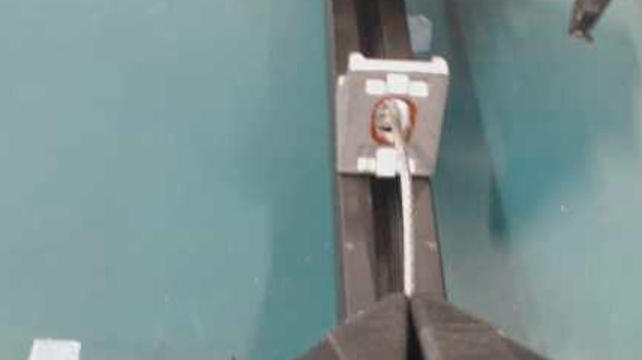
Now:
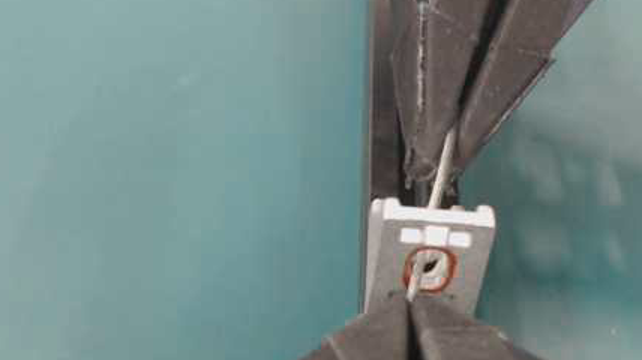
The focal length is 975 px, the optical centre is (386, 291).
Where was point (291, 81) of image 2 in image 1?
[254, 4]
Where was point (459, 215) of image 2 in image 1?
[416, 65]
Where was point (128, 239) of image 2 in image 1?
[113, 143]
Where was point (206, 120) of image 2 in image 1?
[177, 40]
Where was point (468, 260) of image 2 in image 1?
[427, 110]
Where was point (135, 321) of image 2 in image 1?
[126, 211]
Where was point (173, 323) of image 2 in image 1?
[161, 211]
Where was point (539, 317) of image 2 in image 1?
[494, 194]
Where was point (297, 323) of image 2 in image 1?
[275, 207]
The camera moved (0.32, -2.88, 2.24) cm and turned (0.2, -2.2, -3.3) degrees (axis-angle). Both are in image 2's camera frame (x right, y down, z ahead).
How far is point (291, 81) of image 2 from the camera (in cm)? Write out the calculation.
In image 1: (254, 4)
Lens distortion: small
Without the rotation = (254, 4) rotated by (-0.2, 2.2, 3.3) degrees = (309, 3)
Disparity in y = 3 − 81 = -78 px
Pixels from centre = 3 − 291 = -288 px
Depth = (focal length × move down − pixels from centre × move ahead) / disparity = (975 × (-2.88) − (-288) × 2.24) / (-78) = (-2808 − (-645.12)) / (-78) = -2162.88 / (-78) = 27.7 cm
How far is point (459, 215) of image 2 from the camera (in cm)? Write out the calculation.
In image 1: (416, 65)
Lens distortion: small
Without the rotation = (416, 65) rotated by (-0.2, 2.2, 3.3) degrees = (466, 71)
Disparity in y = 71 − 215 = -144 px
Pixels from centre = 71 − 291 = -220 px
Depth = (focal length × move down − pixels from centre × move ahead) / disparity = (975 × (-2.88) − (-220) × 2.24) / (-144) = (-2808 − (-492.8)) / (-144) = -2315.2 / (-144) = 16.1 cm
